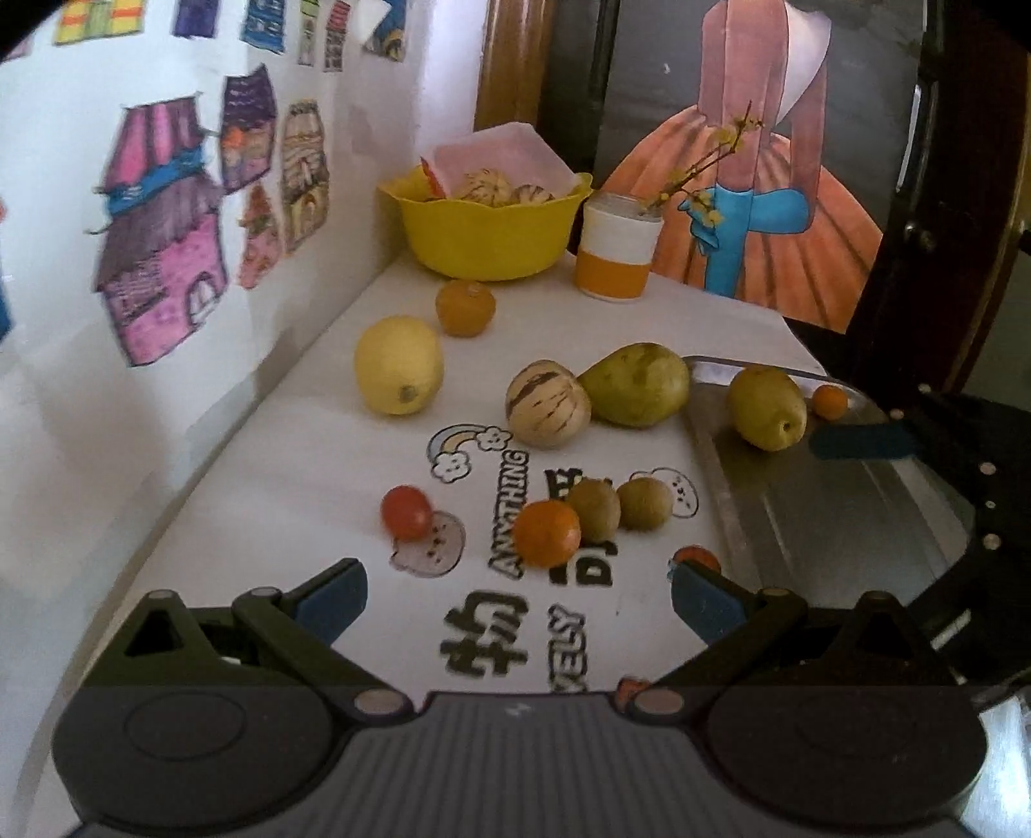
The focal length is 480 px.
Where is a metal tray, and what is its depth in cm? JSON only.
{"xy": [836, 530], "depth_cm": 24.1}
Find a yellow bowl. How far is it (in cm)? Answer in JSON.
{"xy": [463, 240], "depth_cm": 40.1}
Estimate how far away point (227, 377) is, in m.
0.211
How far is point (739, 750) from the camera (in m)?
0.046
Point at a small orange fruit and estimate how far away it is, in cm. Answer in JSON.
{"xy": [467, 307], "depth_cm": 34.8}
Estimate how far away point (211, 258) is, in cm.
17.8
